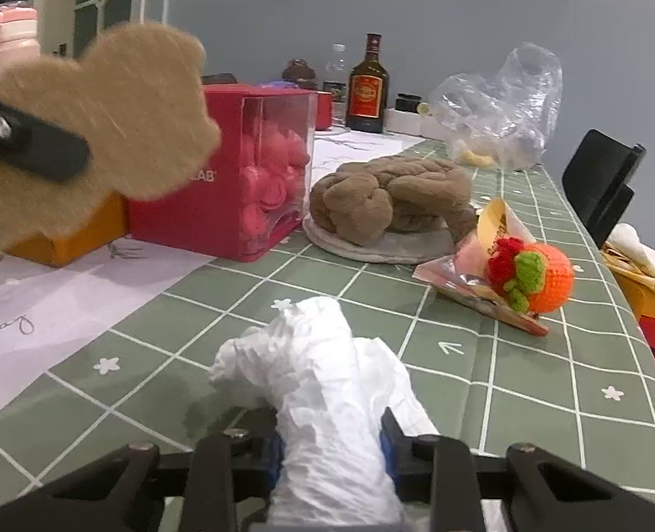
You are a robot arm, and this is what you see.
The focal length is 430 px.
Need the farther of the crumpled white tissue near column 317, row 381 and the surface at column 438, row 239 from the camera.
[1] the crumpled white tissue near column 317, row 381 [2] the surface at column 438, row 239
2
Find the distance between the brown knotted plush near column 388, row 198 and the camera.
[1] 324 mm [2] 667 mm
1
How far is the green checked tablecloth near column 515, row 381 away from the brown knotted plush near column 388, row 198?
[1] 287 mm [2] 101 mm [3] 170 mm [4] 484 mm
3
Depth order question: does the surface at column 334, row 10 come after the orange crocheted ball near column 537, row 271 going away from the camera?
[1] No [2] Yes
2
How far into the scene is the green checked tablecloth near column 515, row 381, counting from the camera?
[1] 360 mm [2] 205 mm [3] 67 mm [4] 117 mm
2
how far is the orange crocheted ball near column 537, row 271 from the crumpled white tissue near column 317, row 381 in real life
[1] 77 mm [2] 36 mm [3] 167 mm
3
